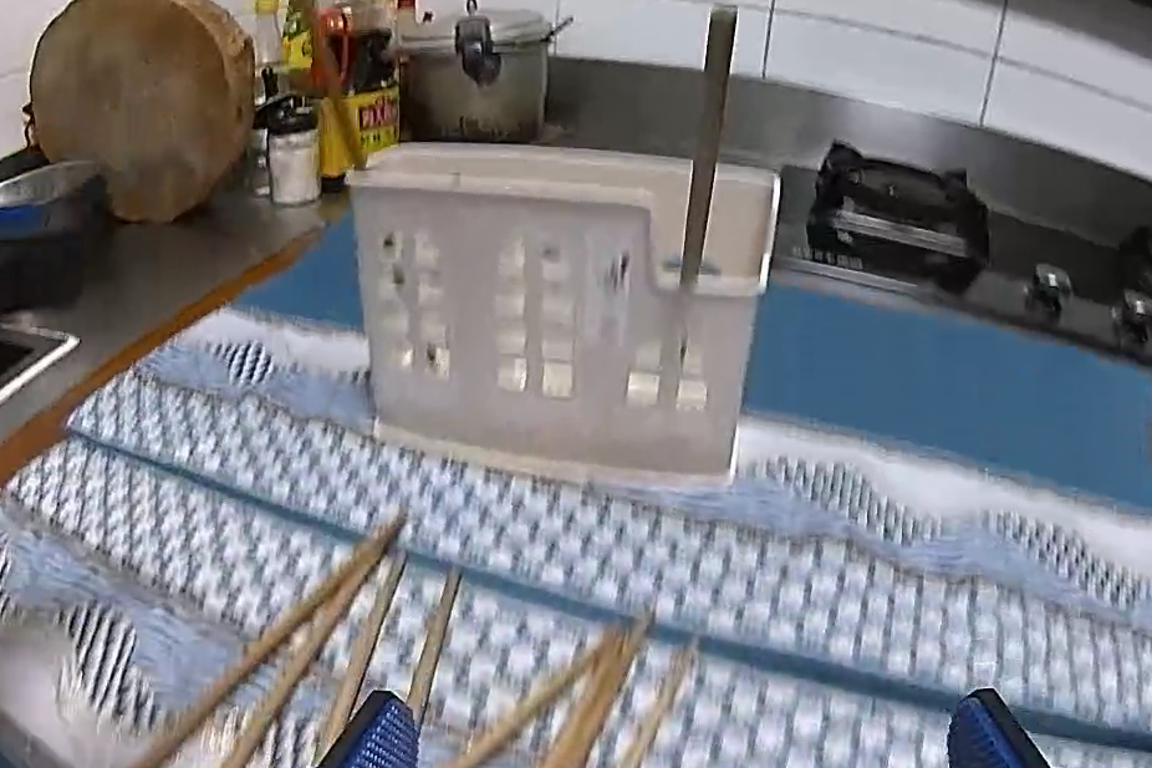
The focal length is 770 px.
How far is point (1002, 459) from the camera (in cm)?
42.2
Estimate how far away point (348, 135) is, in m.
0.76
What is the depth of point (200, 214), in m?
0.73
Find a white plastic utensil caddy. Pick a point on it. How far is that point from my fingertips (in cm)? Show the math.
Where the fingertips would meet: at (682, 707), depth ≈ 12.9 cm
White plastic utensil caddy: at (538, 331), depth ≈ 33.4 cm
Ahead = object depth - fingertip depth = 33.4 - 12.9 = 20.5 cm
Right of the fingertips ≈ -6.3 cm
Down from the fingertips ≈ -11.0 cm
Straight-line distance = √(ahead² + right² + down²) = √(20.5² + (-6.3)² + (-11.0)²) = 24.1 cm
